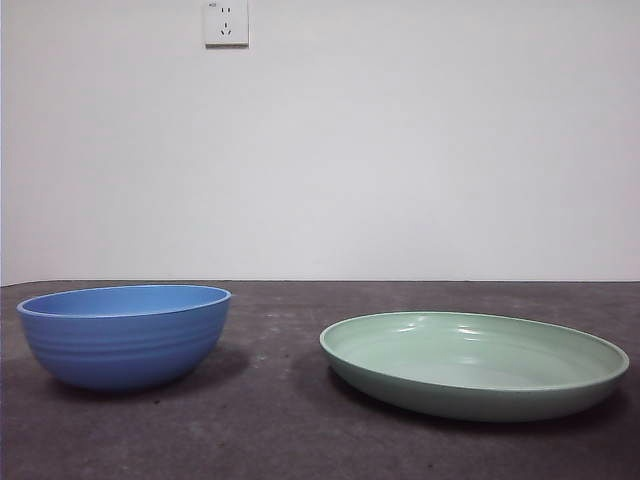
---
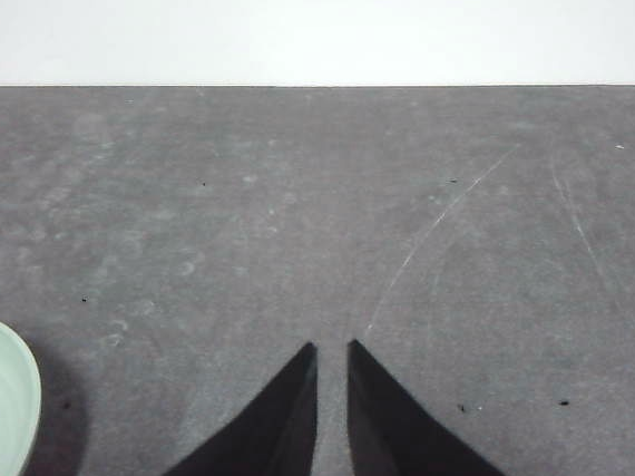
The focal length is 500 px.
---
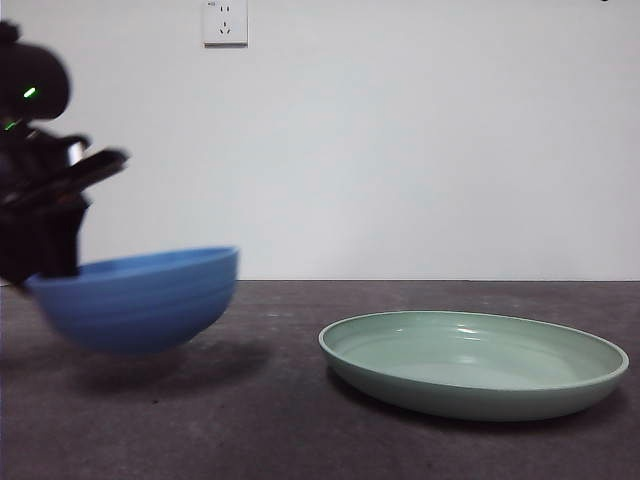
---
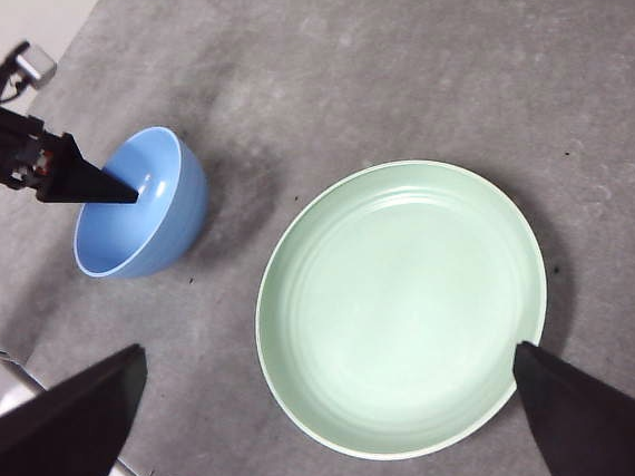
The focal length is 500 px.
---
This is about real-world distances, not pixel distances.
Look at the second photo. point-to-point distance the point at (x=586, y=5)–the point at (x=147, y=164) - 22 inches
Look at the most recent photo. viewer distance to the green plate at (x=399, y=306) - 14 inches
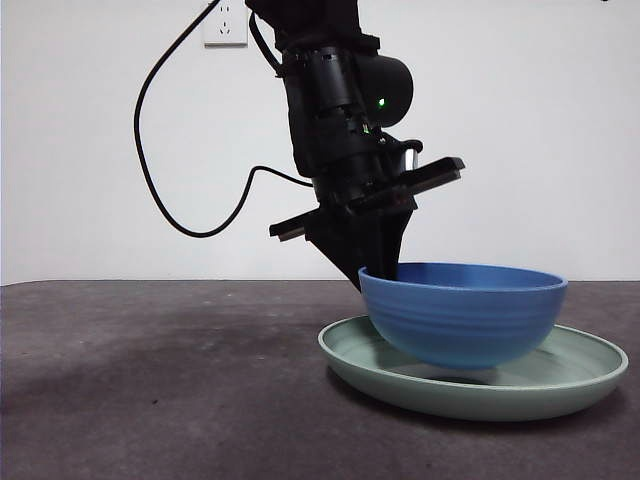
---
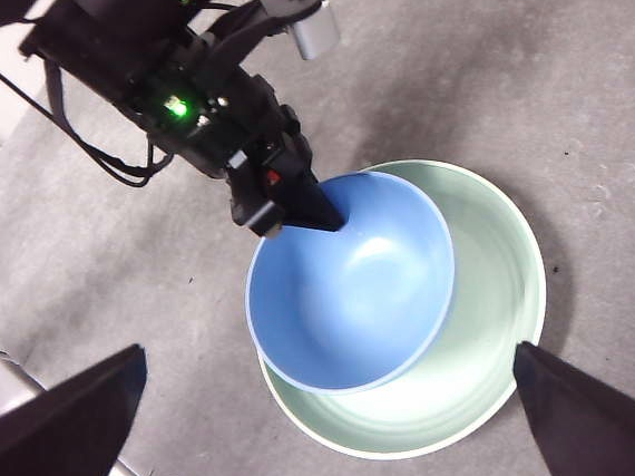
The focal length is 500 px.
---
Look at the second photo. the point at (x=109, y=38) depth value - 25 inches
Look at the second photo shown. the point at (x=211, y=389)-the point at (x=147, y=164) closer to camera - the point at (x=211, y=389)
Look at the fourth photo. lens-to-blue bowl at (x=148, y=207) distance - 19 inches
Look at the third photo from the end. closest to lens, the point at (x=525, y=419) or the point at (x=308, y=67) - the point at (x=525, y=419)
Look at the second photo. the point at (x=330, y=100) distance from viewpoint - 25 inches
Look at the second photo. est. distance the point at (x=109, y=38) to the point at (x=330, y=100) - 11 inches
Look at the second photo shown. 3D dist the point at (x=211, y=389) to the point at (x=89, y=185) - 11 inches
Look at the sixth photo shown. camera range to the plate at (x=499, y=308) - 12 inches
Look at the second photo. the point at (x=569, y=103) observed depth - 25 inches
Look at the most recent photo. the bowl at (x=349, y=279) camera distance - 14 inches
